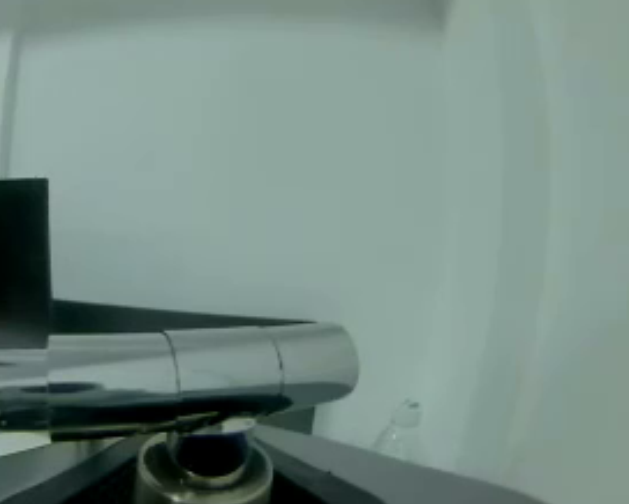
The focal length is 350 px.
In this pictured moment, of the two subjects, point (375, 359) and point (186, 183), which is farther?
point (375, 359)

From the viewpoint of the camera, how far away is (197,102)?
22.19 inches

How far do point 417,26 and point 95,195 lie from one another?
2.238 feet

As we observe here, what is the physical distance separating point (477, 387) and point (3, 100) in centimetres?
103.6

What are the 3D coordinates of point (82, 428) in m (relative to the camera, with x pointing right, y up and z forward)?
(-0.048, -0.041, 0.060)

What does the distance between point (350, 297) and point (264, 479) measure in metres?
0.55

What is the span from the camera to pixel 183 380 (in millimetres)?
71

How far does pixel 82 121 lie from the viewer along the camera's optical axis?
0.53m

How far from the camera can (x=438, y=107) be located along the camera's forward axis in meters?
0.62

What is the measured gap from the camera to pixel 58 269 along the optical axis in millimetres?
549

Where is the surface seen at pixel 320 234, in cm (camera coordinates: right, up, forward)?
(1.0, 2.9, 61.1)

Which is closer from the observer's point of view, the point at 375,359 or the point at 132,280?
the point at 132,280

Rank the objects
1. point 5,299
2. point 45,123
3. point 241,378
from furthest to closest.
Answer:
point 45,123 → point 5,299 → point 241,378

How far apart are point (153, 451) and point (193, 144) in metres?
0.57

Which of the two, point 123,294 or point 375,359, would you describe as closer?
point 123,294

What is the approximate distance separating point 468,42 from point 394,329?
1.666 ft

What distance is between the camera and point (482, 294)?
581mm

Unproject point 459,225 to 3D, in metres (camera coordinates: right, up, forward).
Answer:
(0.251, 0.044, 0.626)

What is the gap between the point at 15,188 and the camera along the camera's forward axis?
1.114ft

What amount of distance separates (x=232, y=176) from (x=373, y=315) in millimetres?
344

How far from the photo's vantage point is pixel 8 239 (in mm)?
346

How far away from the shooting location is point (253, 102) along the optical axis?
1.895 feet

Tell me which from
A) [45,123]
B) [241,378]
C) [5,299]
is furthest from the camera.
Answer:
[45,123]
